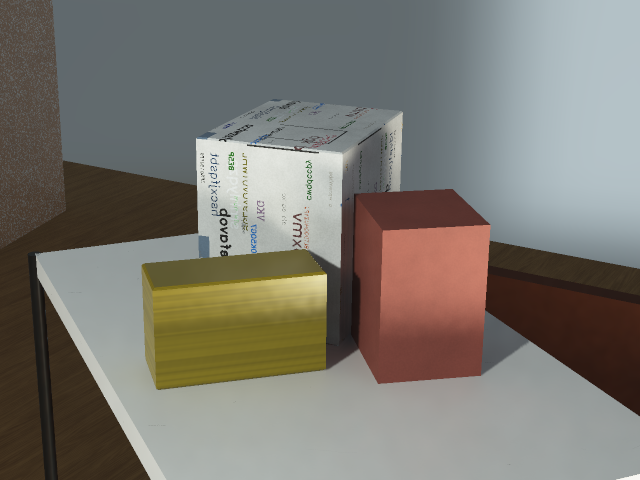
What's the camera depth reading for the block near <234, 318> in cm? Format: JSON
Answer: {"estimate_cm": 51.6}
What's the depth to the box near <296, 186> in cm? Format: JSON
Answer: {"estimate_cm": 54.6}
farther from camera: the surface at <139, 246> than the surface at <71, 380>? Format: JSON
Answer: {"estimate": false}
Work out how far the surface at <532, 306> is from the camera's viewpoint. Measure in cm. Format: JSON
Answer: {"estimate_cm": 99.8}
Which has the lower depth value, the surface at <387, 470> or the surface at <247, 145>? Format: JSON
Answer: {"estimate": "surface at <387, 470>"}
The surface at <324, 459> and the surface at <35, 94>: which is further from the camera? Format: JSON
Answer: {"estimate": "surface at <35, 94>"}
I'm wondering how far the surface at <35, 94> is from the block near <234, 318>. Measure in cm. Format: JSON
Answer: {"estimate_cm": 513.9}
